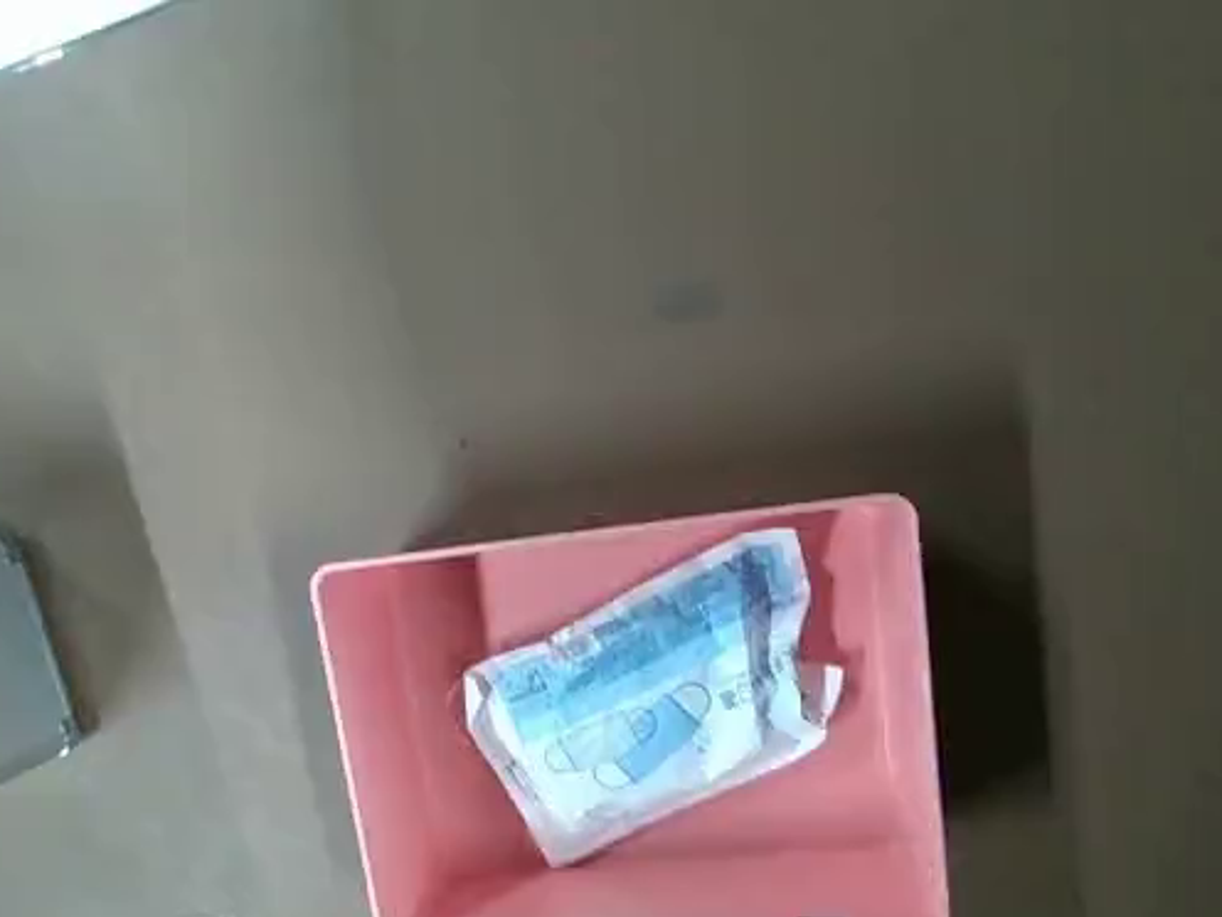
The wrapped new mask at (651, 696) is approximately 138 millimeters in width.
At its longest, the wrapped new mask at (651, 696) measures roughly 210 millimeters.
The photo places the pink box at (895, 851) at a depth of 588 millimeters.
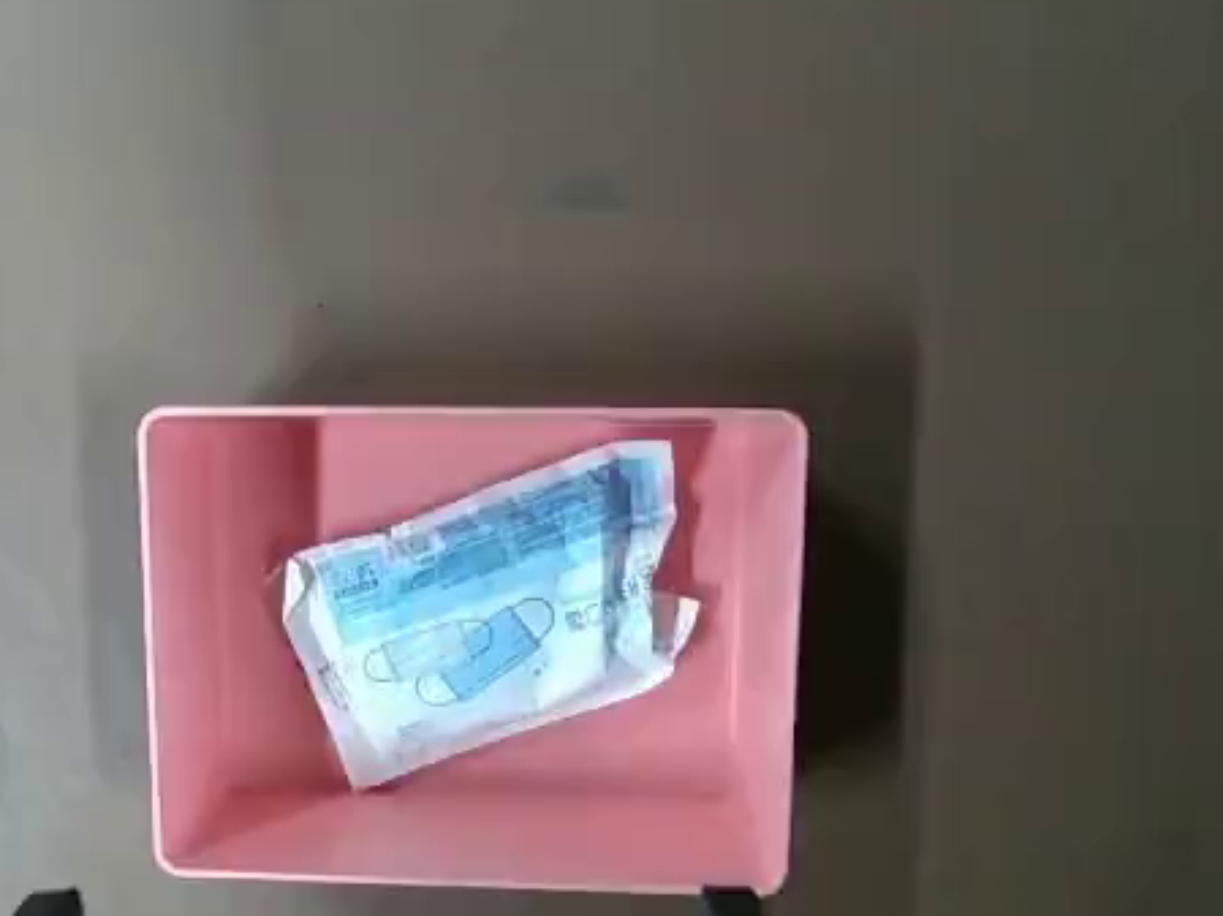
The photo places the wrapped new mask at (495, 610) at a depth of 586 millimeters.
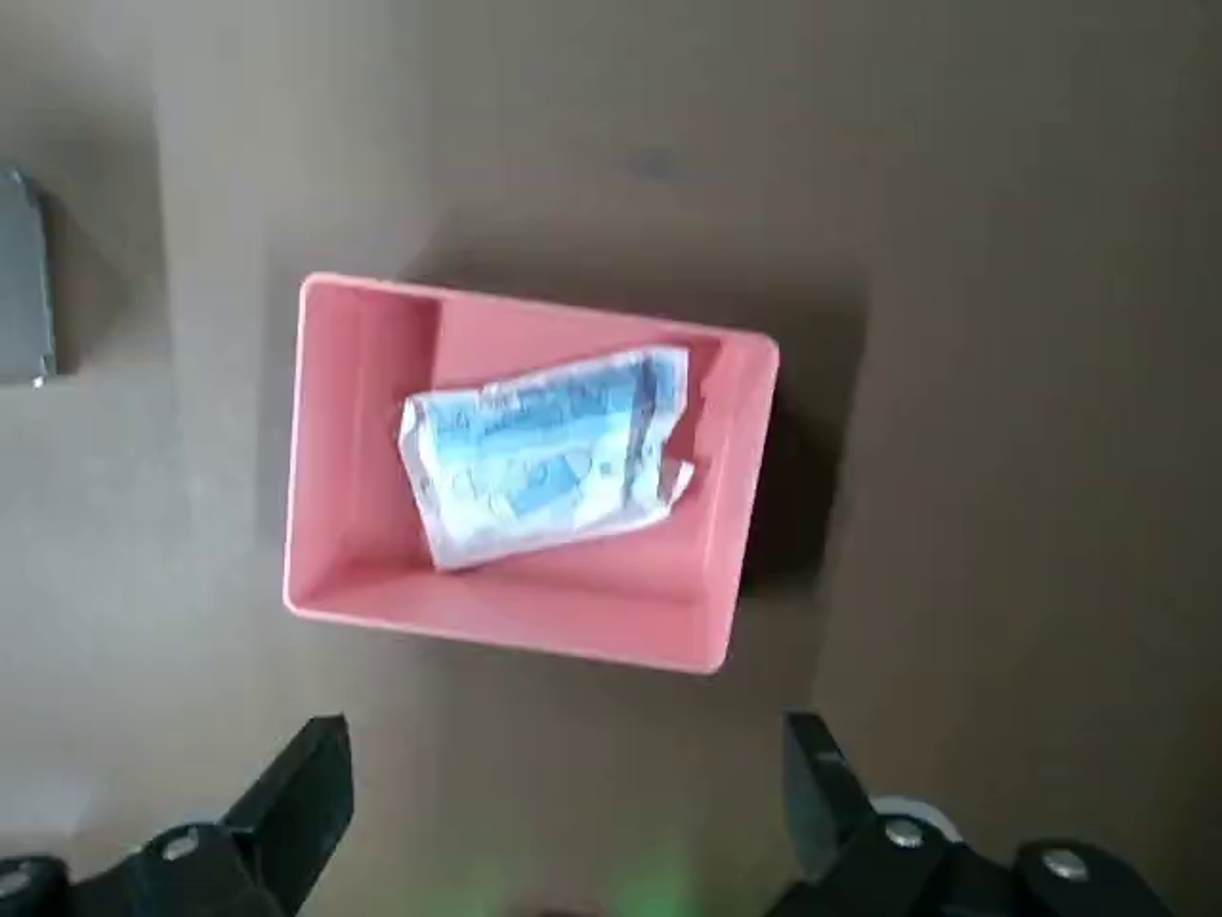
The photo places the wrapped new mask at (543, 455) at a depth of 578 millimeters.
